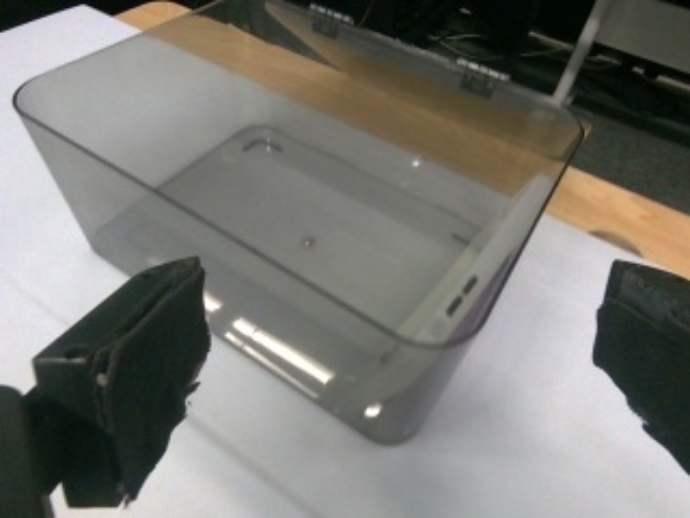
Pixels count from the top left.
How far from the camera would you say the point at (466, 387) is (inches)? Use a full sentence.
Along the camera's viewing axis, the point at (466, 387) is 9.6 in out.
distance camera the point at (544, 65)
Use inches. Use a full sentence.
The point at (544, 65) is at a depth of 69.2 in.
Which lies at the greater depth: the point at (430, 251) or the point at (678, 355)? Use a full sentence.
Of the point at (430, 251) and the point at (678, 355), the one farther from the camera is the point at (430, 251).
